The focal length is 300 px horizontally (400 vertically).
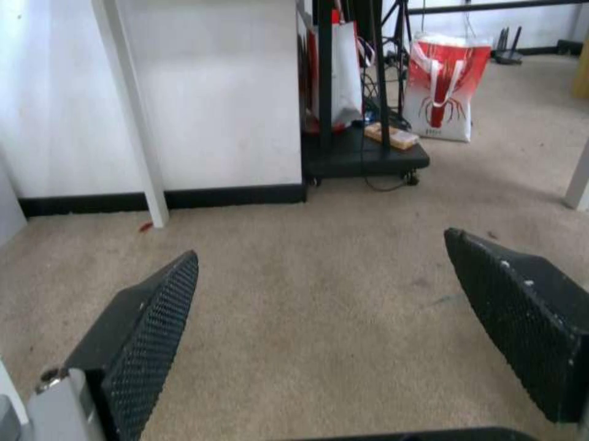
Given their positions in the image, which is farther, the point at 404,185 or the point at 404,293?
the point at 404,185

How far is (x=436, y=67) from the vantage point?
1145 mm

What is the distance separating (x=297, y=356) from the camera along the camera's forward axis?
20.82 inches

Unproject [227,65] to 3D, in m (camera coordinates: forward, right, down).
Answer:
(0.770, -0.175, -0.314)

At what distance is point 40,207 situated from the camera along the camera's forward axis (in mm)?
927

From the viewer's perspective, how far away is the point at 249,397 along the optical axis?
1.564 feet

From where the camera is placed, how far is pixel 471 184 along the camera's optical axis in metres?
0.961

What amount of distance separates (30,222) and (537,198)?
153.8cm

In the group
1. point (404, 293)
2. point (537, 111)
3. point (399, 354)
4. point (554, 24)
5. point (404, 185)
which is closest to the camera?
point (399, 354)

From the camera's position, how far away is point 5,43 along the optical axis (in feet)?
2.452

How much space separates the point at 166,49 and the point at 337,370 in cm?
70.3

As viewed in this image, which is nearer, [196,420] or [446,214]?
[196,420]

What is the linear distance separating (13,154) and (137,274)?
1.714 feet

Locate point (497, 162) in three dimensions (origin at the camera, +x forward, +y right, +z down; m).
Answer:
(1.074, 0.732, -0.178)

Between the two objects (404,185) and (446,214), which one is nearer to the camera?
(446,214)

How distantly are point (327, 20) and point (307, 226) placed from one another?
43.8 cm

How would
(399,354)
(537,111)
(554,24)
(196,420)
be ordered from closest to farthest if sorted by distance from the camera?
(196,420)
(399,354)
(537,111)
(554,24)

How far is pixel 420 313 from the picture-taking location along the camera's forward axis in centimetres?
58.5

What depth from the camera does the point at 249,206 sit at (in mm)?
916

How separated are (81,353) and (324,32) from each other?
2.942 feet

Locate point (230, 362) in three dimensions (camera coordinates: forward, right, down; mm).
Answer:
(528, -113, 180)

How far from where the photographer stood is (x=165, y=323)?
9.0 centimetres

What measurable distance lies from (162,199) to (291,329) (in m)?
0.516
